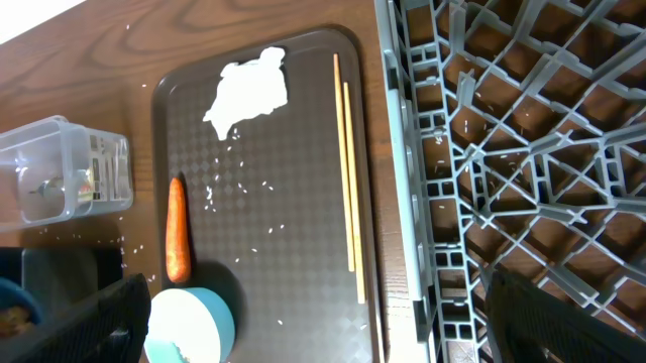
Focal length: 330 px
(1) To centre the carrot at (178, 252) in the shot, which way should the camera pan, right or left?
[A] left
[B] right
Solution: [A]
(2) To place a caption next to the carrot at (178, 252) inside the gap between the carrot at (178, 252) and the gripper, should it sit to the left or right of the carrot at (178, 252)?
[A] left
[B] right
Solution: [B]
